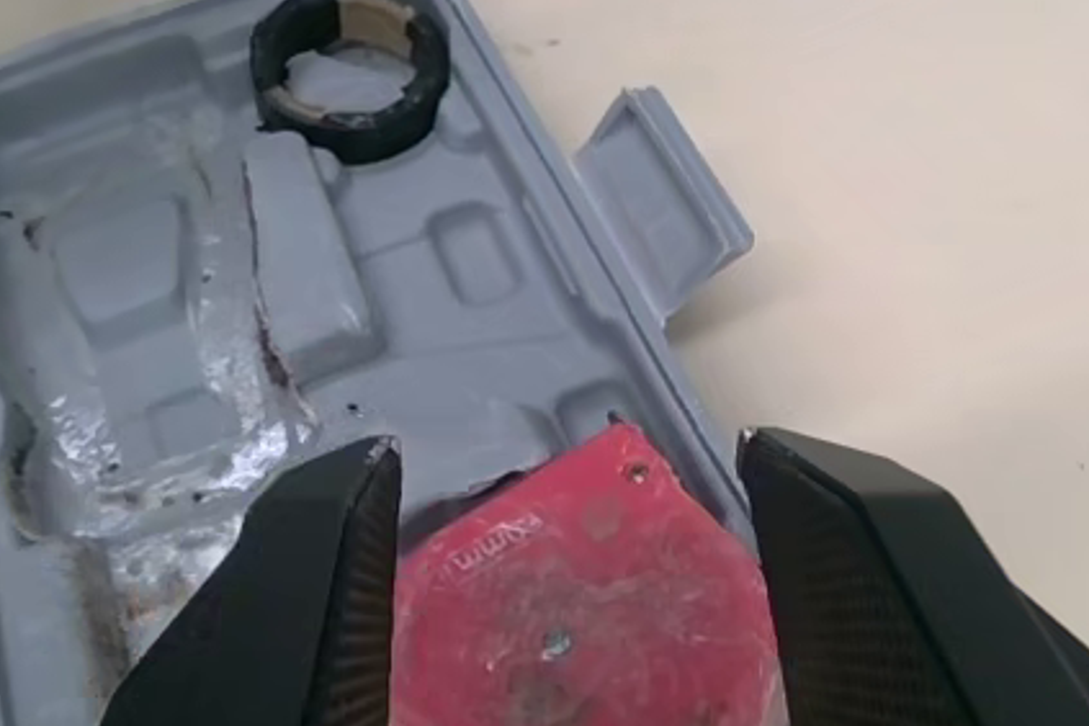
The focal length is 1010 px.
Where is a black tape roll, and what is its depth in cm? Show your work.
Pixel: (317, 19)
Edges: (250, 41), (438, 104)
Size in pixels = sqrt((438 - 250)^2 + (104 - 41)^2) = 198 px
Physical size ≈ 4.5 cm
Distance = focal length * physical size / size in pixels = 1010 * 4.5 / 198 = 23.0 cm
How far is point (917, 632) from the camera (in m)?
0.07
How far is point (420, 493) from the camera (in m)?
0.17
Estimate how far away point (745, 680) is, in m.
0.14
